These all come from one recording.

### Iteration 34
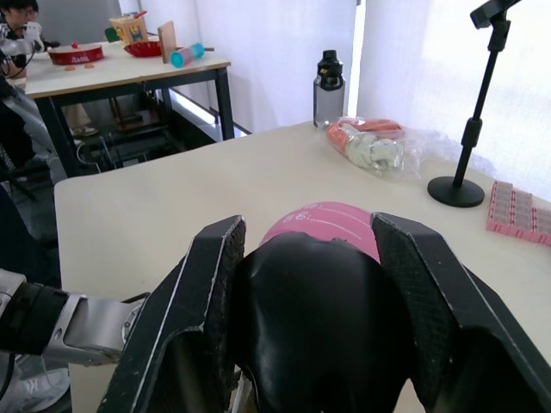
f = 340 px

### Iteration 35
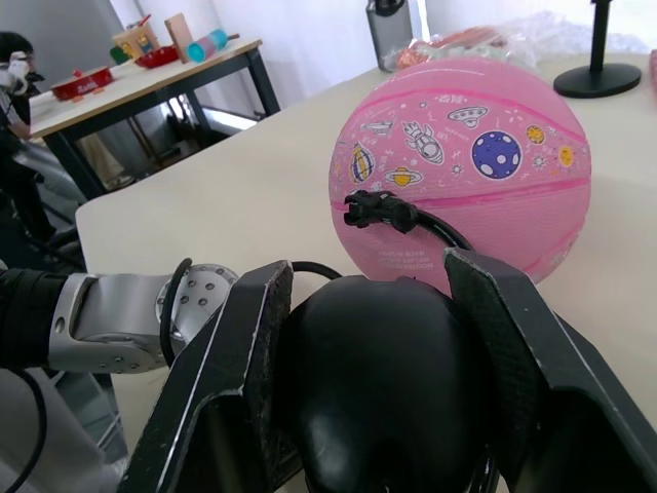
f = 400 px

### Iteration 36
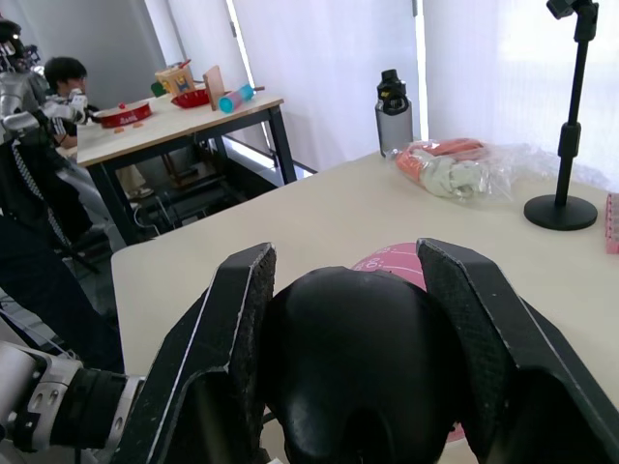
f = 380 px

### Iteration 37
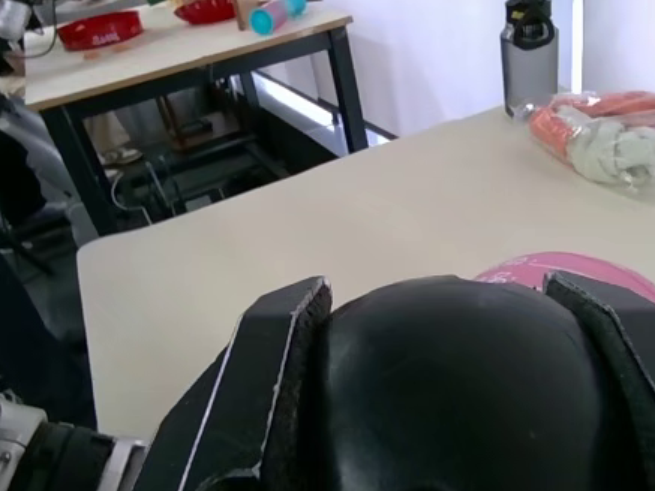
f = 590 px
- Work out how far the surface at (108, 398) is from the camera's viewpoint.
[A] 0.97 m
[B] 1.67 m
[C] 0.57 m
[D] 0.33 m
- C
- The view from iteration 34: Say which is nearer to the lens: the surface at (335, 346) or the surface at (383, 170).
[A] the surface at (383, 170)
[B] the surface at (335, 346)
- B
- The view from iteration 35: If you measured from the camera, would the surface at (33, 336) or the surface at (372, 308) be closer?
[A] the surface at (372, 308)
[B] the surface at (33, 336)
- A
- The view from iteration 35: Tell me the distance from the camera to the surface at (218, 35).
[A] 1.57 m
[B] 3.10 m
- A
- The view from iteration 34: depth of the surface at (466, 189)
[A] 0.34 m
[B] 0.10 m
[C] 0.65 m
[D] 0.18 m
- C
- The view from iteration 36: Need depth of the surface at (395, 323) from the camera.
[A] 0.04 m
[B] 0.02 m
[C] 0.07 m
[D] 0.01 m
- C
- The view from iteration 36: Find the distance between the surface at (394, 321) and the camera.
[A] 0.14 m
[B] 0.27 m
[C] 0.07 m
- C
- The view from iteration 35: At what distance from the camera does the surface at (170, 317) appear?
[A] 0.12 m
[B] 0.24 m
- B
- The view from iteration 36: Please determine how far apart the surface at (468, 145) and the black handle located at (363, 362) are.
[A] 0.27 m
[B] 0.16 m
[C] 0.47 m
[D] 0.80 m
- D
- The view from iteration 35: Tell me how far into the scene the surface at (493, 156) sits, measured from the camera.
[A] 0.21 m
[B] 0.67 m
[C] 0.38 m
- A
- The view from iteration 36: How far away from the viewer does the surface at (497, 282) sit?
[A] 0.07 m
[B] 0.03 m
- A
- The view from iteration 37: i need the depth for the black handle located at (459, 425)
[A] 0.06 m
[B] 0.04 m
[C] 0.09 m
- A
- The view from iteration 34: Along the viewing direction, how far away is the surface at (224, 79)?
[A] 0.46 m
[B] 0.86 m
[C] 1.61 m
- C
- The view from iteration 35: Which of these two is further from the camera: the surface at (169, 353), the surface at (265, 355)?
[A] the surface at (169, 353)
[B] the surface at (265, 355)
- A
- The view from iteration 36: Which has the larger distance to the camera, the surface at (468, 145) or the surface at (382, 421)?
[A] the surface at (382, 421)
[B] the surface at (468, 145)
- B
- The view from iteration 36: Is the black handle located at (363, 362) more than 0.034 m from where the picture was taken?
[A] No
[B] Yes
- B
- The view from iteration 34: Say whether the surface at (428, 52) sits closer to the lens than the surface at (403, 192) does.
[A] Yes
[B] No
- B
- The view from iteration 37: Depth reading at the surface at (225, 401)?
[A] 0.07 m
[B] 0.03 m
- A
